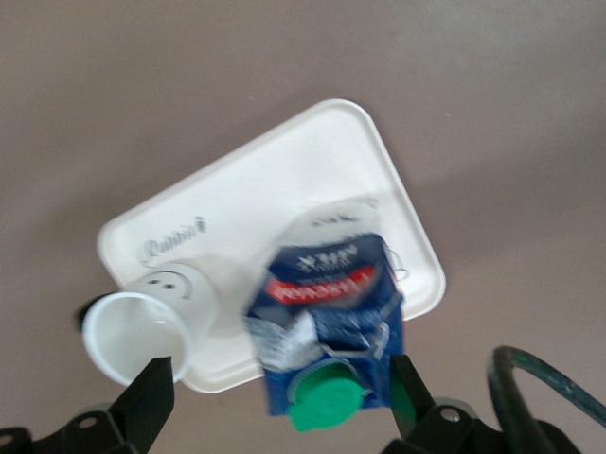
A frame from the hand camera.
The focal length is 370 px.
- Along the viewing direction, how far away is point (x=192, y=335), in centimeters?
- 29.1 centimeters.
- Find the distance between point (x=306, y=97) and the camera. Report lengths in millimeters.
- 323 millimeters.
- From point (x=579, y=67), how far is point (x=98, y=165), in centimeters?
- 43.8 centimeters.
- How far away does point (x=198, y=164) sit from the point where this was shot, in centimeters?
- 34.9 centimeters.
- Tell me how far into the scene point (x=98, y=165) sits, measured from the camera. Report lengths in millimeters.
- 361 millimeters.
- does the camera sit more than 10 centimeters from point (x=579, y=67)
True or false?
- True.
